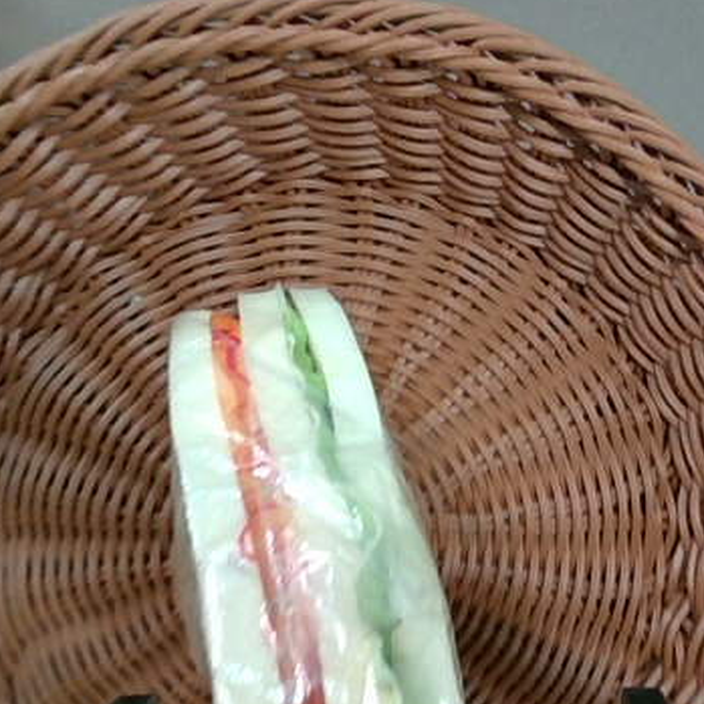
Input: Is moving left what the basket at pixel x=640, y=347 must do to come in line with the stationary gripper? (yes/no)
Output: Yes.
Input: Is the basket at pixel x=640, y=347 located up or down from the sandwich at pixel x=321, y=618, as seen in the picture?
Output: Up.
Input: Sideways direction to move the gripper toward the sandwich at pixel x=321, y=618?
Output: Left.
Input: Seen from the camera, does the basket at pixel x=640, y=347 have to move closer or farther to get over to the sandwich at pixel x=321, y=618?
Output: Closer.
